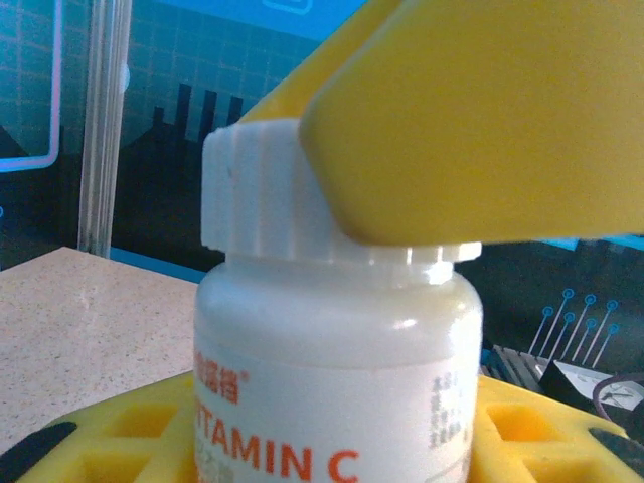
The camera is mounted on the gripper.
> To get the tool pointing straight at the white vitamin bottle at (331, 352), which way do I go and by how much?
right by 0.00 m and up by 0.04 m
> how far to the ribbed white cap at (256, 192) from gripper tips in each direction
left by 0.01 m, up by 0.06 m and back by 0.02 m
